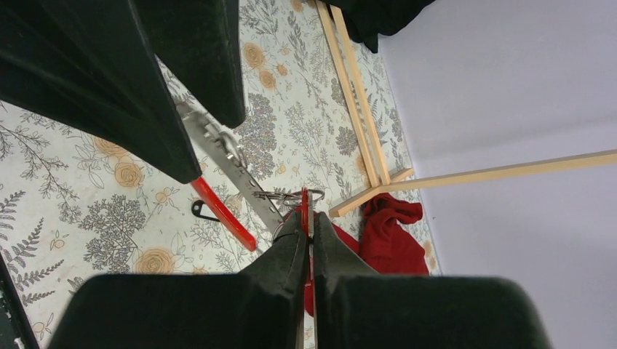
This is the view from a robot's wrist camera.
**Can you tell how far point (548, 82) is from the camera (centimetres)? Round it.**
That's 55 centimetres.

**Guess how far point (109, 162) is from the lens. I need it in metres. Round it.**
I'd estimate 0.33 metres.

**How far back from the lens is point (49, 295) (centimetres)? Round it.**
29 centimetres.

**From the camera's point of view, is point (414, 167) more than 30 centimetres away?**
Yes

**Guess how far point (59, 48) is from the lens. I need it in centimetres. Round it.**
That's 8 centimetres.

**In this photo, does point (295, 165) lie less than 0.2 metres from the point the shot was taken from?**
No

